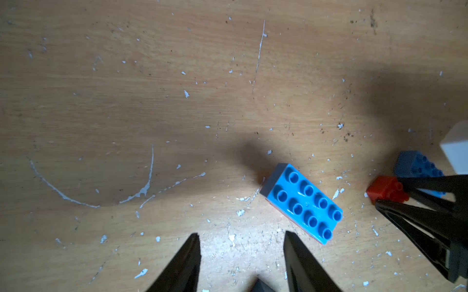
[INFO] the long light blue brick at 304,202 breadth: 3.7 centimetres
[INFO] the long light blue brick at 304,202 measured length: 7.5 centimetres
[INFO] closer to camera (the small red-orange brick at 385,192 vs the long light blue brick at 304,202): The long light blue brick
